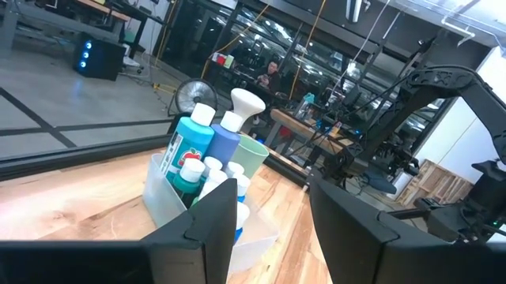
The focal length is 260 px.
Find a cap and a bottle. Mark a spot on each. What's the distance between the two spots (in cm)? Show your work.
Cap: pixel (202, 114), depth: about 33.6 cm
Bottle: pixel (192, 137), depth: about 33.0 cm
Offset across the image: about 3.3 cm
Depth offset = 33.6 - 33.0 = 0.6 cm
Distance = sqrt(offset across the image^2 + depth offset^2) = sqrt(3.3^2 + 0.6^2) = 3.4 cm
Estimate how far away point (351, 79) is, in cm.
426.4
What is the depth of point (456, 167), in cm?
414.3
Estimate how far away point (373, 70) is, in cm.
419.7
